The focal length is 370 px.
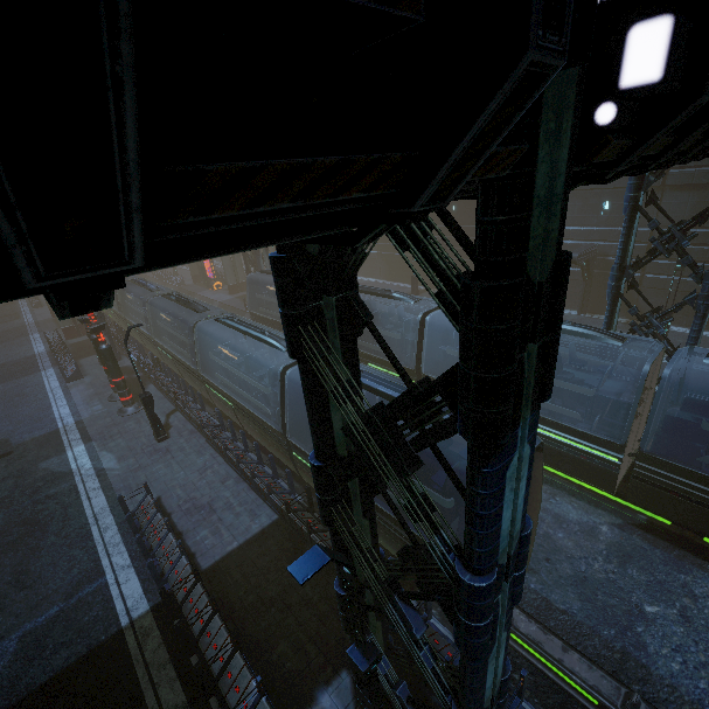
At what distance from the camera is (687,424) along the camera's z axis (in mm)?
12223

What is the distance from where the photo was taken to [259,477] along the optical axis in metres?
14.1

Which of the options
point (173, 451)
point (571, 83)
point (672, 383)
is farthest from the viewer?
point (173, 451)

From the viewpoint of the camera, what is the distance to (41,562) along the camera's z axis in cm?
1243

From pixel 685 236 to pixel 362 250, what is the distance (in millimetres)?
13941

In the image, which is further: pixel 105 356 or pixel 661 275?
pixel 661 275

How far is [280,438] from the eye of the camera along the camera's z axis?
14.5 m

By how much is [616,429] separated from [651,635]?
6.16 metres

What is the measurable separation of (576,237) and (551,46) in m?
29.8

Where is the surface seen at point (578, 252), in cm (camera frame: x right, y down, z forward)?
(1393, -629, 2317)

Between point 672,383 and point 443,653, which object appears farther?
point 672,383

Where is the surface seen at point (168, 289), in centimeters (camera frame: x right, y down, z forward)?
(-2553, -894, 5179)

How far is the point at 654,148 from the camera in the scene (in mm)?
3590

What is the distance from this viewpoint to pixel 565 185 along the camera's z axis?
2.61m

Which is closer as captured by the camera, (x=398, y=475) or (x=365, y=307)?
(x=398, y=475)

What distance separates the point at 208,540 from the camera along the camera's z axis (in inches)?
493

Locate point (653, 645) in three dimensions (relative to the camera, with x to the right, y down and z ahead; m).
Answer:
(7.69, 7.48, 9.42)

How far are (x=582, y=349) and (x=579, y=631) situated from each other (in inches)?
640

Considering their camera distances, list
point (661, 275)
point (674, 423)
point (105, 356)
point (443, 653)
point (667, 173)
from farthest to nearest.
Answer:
point (661, 275) → point (667, 173) → point (105, 356) → point (674, 423) → point (443, 653)

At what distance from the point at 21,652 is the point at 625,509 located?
1876 centimetres

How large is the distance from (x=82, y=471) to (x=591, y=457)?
20458 millimetres

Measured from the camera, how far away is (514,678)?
884 centimetres

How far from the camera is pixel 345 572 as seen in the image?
5.93 meters
